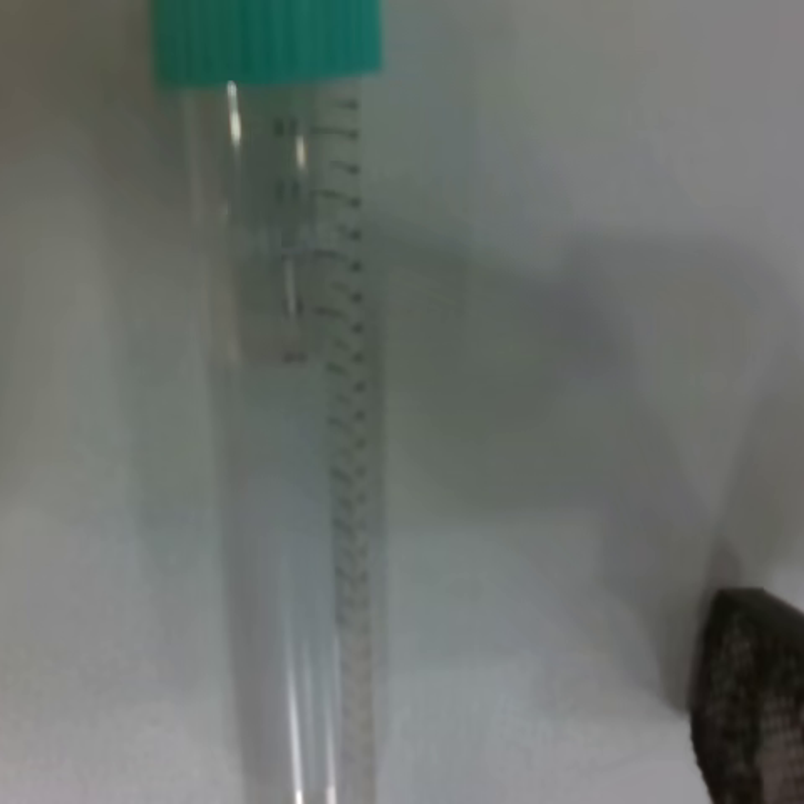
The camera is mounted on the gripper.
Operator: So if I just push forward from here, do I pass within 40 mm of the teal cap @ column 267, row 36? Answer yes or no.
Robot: no
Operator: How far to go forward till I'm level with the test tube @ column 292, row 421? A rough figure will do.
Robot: The test tube @ column 292, row 421 is 0.02 m ahead.
